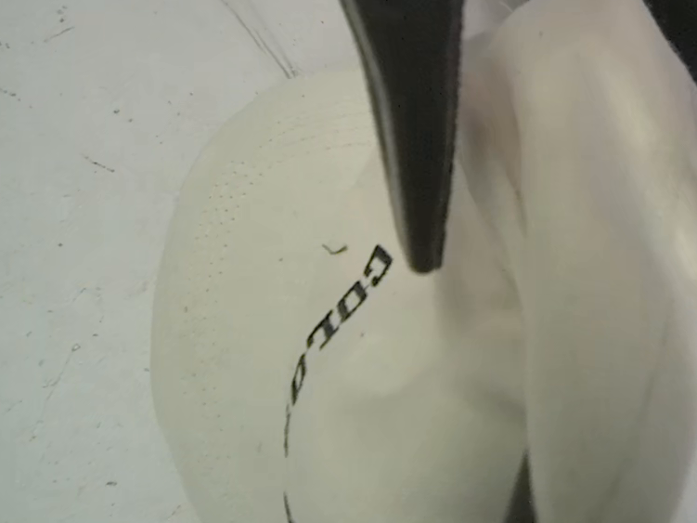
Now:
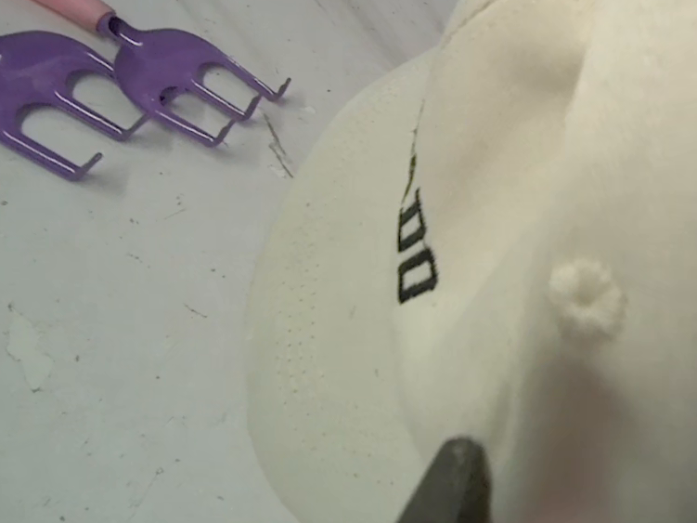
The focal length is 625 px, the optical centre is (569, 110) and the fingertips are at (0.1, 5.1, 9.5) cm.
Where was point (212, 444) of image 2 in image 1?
[134, 315]
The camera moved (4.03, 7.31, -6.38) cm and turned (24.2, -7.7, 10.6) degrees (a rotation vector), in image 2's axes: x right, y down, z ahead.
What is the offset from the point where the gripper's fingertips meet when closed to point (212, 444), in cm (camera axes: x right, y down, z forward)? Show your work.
Match in image 1: (134, 315)
Lens distortion: small
With the camera's turn undone = (134, 315) rotated by (-24.2, 7.7, -10.6) degrees = (222, 736)
Shift in y = 736 - 444 = 292 px
Pixels from centre = 736 - 110 = 626 px
Depth = (focal length * move down - pixels from centre * move ahead) / shift = (625 * 7.31 - 626 * (-6.38)) / 292 = (4568.75 - (-3993.88)) / 292 = 8562.63 / 292 = 29.3 cm
Right of the camera: about -16.7 cm
Down from the camera: about 14.6 cm
Offset = (right, down, depth) - fingertips = (-16.7, 14.6, 29.3) - (0.1, 5.1, 9.5) = (-16.8, 9.5, 19.8) cm
Between the fingers? no
